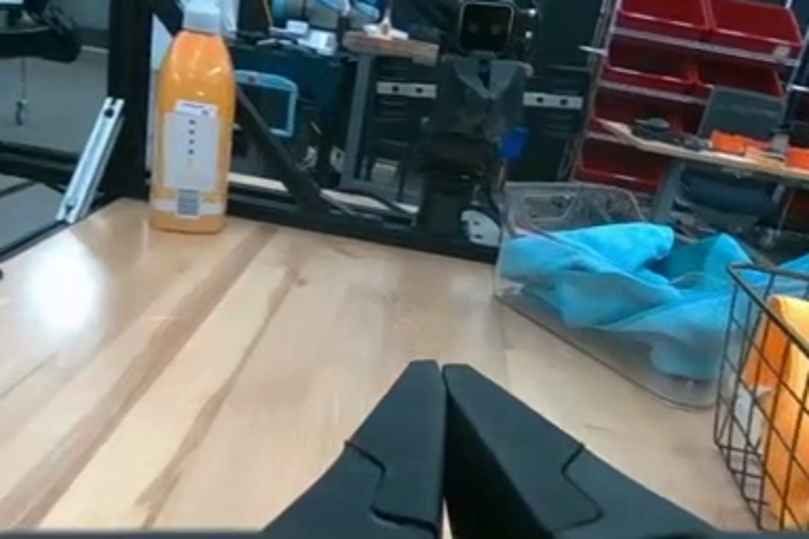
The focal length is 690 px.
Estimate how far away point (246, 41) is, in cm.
266.3
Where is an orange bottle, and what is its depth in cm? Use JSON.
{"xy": [197, 89], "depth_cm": 64.1}
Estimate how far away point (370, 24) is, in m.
3.102
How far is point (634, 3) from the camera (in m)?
3.751
